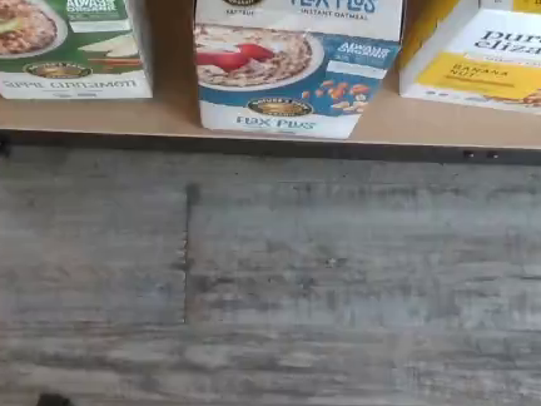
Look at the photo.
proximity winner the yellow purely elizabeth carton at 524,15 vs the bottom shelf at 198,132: yellow purely elizabeth carton
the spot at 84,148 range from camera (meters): 0.712
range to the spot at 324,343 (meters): 0.696
